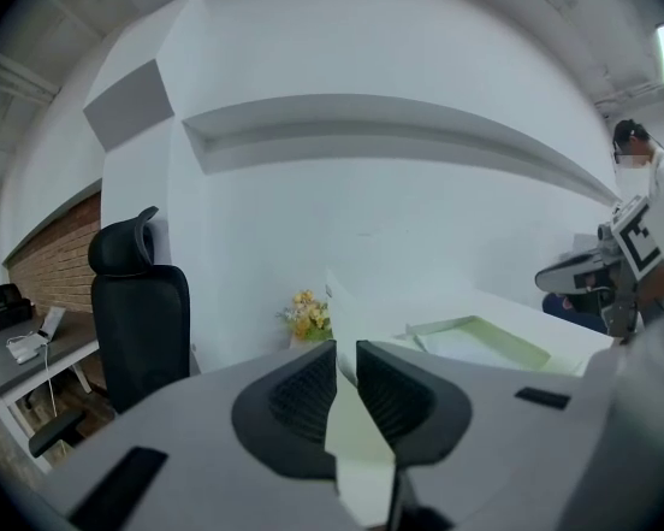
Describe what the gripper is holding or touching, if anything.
The gripper is holding a thin, pale, sheet-like object between its black fingers.
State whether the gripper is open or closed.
Nearly closed
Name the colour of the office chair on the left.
The office chair is black.
depth from camera for the wall seen at (374, 224)
24.9 inches
